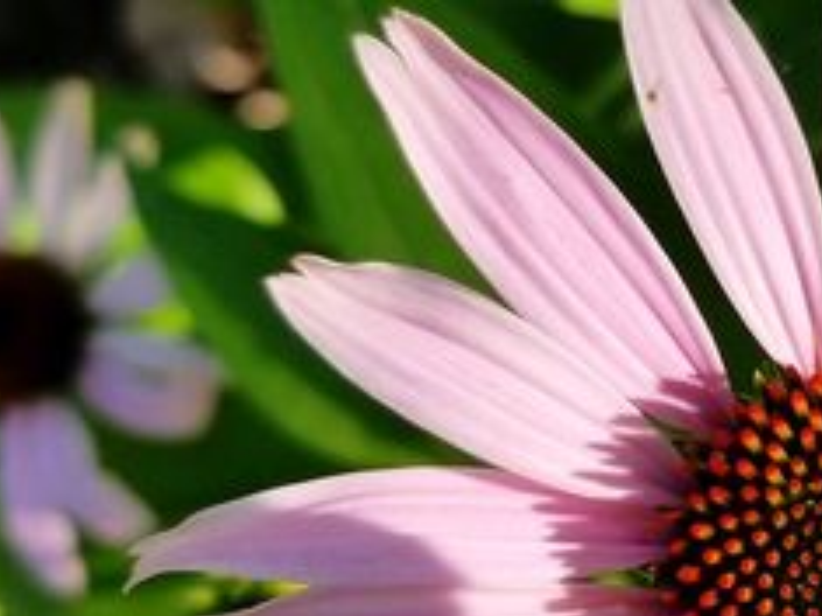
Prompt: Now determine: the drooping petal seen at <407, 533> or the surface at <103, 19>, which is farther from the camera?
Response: The surface at <103, 19>.

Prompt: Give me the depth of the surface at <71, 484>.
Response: 40.2 cm.

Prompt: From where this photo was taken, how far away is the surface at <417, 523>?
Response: 25.8 cm.

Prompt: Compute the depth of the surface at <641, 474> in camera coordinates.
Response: 27.2 cm.

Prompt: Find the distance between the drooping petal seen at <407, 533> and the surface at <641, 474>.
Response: 2.5 cm.

